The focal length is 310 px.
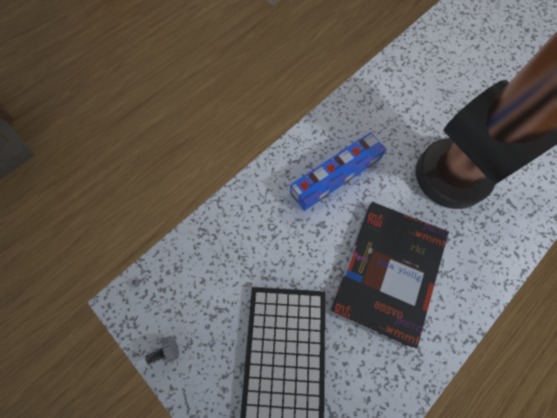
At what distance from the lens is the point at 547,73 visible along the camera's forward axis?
1.118 feet

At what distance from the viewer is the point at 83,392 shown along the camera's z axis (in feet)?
4.210

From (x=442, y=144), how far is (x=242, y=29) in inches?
68.66

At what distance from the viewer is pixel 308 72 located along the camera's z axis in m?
1.825

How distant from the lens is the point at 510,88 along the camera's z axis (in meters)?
0.400

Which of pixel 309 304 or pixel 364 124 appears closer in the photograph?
pixel 309 304

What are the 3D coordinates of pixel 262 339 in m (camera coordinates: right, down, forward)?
(-0.027, 0.216, 0.520)

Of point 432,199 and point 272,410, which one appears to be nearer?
point 272,410

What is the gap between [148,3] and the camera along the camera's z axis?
6.655ft

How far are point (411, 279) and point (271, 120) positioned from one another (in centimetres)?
134.8

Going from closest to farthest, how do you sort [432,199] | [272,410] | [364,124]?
[272,410] → [432,199] → [364,124]

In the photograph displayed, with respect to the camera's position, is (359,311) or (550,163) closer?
(359,311)

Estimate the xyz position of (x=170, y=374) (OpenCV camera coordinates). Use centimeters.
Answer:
(-17.9, 27.4, 51.6)

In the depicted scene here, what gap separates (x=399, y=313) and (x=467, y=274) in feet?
0.507

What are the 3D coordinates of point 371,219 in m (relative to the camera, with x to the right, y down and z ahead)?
(0.172, 0.019, 0.582)

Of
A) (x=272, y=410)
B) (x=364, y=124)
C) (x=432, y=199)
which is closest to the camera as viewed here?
(x=272, y=410)

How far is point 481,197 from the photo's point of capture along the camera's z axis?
0.578 meters

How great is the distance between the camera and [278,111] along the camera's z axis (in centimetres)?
173.7

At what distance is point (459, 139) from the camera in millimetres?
495

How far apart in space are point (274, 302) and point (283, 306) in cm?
1.7

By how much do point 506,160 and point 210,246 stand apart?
1.623 feet

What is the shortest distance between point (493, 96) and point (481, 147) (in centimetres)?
7.3

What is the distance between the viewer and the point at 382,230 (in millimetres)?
574
